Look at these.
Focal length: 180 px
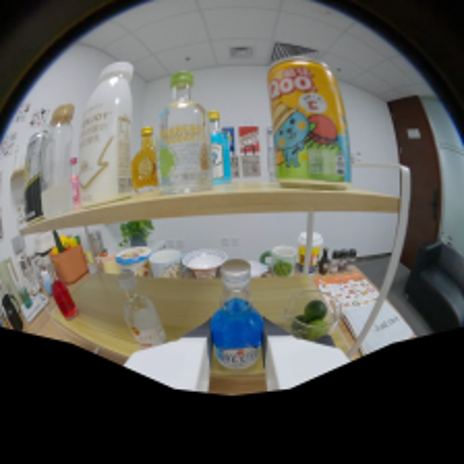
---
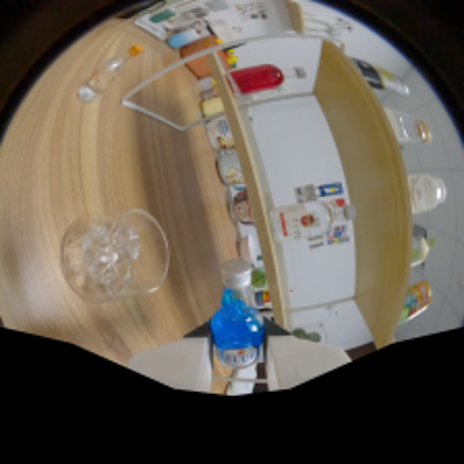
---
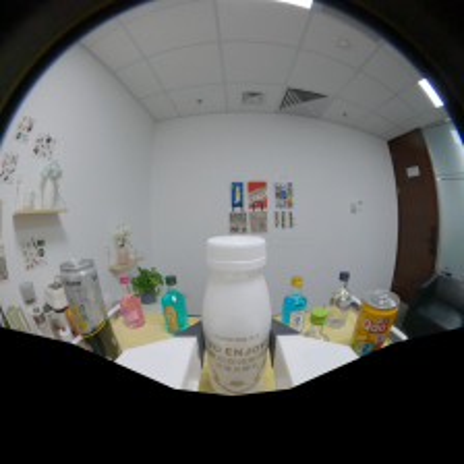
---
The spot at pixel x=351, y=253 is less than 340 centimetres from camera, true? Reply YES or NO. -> YES.
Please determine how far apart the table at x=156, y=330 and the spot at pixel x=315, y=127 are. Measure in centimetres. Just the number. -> 251.4
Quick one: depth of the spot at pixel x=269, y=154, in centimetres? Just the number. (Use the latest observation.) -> 189.8
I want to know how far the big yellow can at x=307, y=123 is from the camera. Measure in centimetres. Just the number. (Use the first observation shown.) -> 8.2
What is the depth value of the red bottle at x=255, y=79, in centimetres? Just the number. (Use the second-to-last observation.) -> 14.9
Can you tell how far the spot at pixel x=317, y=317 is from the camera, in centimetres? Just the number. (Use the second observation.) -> 207.4
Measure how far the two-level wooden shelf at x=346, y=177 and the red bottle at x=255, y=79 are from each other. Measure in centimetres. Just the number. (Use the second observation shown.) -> 24.7
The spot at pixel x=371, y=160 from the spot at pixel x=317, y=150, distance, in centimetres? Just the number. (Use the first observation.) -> 254.9
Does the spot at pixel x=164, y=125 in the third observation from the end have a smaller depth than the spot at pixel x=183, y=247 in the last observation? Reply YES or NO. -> YES.
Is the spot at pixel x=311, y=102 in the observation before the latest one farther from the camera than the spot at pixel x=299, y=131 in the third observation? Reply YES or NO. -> NO.
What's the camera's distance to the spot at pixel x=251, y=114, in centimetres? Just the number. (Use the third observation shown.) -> 186.4
